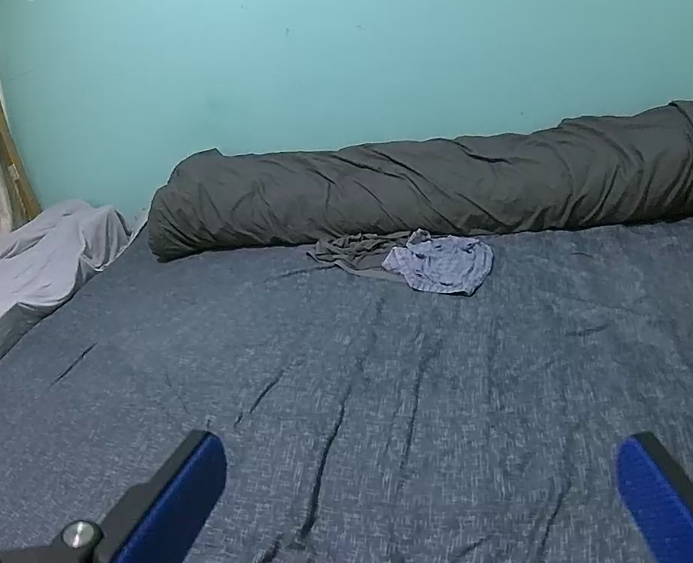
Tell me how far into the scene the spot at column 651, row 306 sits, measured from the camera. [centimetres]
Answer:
71.1 cm
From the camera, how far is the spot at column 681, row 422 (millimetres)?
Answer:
484 mm
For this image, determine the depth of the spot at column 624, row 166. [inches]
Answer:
37.5 in
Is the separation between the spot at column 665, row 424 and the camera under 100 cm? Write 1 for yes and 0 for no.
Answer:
1
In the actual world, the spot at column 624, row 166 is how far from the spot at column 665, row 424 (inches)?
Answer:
27.7 in
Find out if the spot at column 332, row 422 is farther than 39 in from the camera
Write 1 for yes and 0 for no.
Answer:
0
